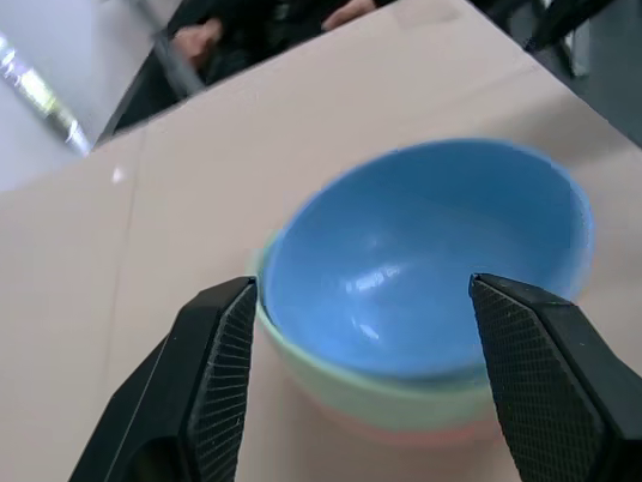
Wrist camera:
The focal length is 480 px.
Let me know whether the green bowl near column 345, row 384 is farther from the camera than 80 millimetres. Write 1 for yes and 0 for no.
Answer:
1
